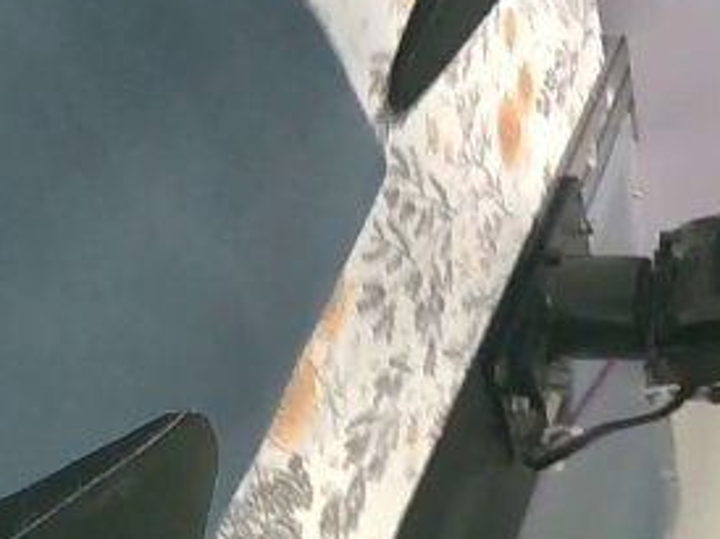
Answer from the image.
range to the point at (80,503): 111 millimetres
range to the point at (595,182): 722 millimetres
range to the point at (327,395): 373 millimetres
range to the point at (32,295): 247 millimetres
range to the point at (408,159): 439 millimetres
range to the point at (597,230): 732 millimetres
